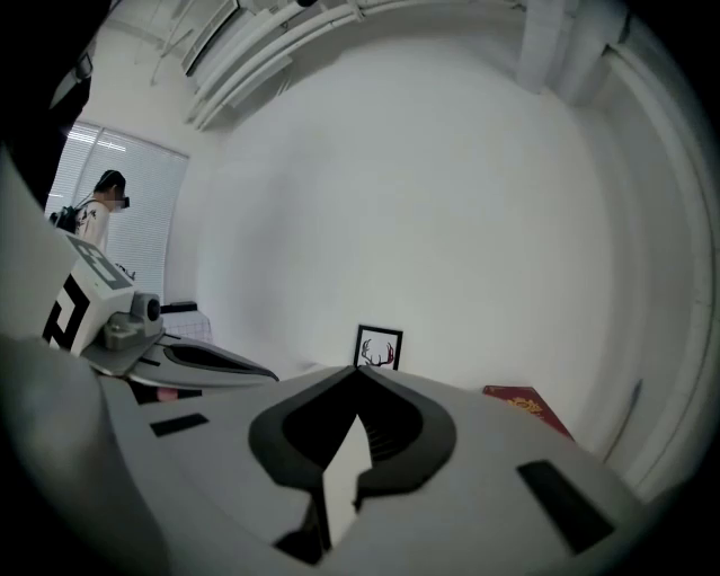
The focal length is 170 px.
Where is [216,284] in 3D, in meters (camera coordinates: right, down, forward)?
(-1.062, -0.019, 1.044)

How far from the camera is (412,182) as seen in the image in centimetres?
50.7

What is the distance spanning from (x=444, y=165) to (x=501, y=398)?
74.0cm

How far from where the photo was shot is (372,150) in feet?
1.83

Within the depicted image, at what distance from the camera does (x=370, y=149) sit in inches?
22.17

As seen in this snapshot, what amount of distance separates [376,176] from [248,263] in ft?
2.65

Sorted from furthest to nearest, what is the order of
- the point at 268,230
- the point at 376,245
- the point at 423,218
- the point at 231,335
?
1. the point at 231,335
2. the point at 268,230
3. the point at 376,245
4. the point at 423,218

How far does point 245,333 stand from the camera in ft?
2.87

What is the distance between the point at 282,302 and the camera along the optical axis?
744 mm

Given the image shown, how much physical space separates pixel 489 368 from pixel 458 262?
1.123 ft

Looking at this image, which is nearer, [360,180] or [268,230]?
[360,180]

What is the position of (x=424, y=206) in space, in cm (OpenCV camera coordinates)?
(20.8, -26.2, 49.8)

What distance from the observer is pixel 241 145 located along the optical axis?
3.307 ft

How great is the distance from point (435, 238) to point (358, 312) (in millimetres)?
353

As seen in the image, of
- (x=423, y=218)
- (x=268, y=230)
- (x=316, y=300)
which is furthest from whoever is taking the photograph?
(x=268, y=230)

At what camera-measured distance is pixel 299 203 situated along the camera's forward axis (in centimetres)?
70.6

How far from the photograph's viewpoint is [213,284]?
3.515ft

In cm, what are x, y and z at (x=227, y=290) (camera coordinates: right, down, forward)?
(-89.1, 2.0, 97.1)

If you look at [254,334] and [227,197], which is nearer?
[254,334]

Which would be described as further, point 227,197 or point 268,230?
point 227,197

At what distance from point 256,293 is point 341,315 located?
1.753 feet

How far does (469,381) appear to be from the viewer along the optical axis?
1.454ft

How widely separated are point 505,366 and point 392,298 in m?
0.42
